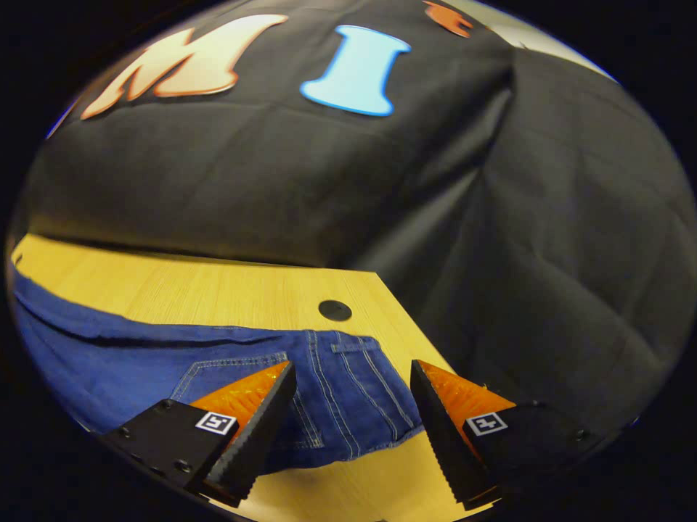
Find the depth of pixel column 275, row 375.
Options: 17.9 cm | 11.8 cm
Answer: 11.8 cm
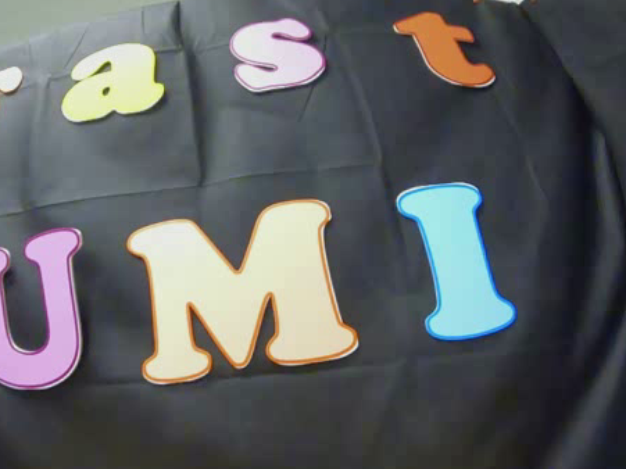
Find the depth of pixel column 246, row 325.
Options: 103.3 cm | 69.5 cm
Answer: 69.5 cm
